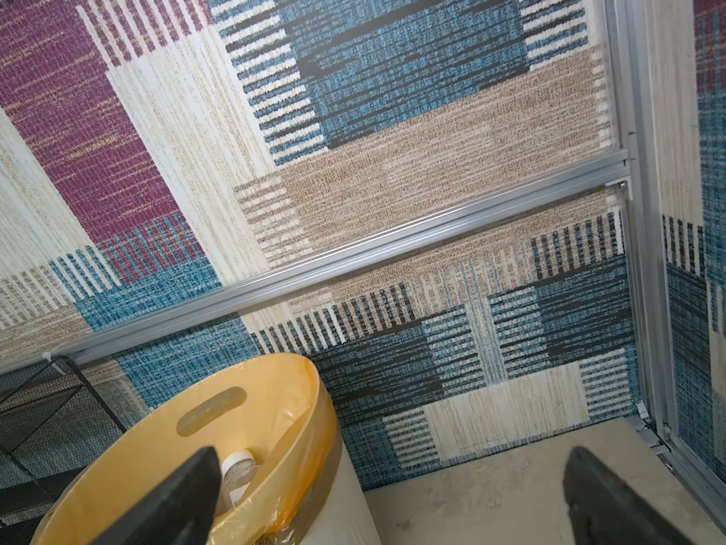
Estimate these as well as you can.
The z-distance from the camera to the bin near (348, 532) is 13.9 inches.
From where the picture was taken, the spot at (7, 498) is about 22.6 inches away.
Relative to the spot at (591, 497), the spot at (253, 128) is further back by 14.2 inches.
The distance between the lens and the spot at (187, 344) is 22.2 inches.
From the camera's viewpoint, the closer of the spot at (149, 261) and the spot at (400, 3) is the spot at (400, 3).
The scene depth at the spot at (145, 404) is 24.0 inches.
The spot at (145, 404) and the bin near (348, 532) sit about 16.7 inches from each other.
